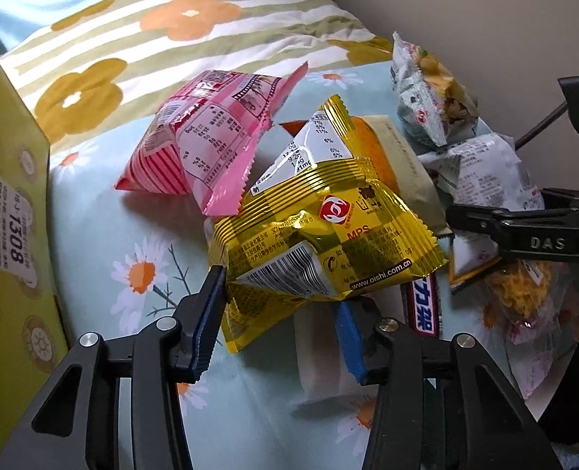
Is the gap between the camera and the spot at pixel x=367, y=420 smaller than 60 mm? Write 1 for yes and 0 for no.

0

Find the distance between the spot at pixel x=251, y=241 and the camera.

101 mm

How far off is the spot at pixel x=460, y=72 from whoever took this picture?

556 mm

Compared with the spot at pixel x=219, y=397, is the spot at pixel x=209, y=67 closer to the camera? Write 1 for yes and 0 for no.

0

What's the camera's distance to the spot at pixel x=357, y=166?

95 mm

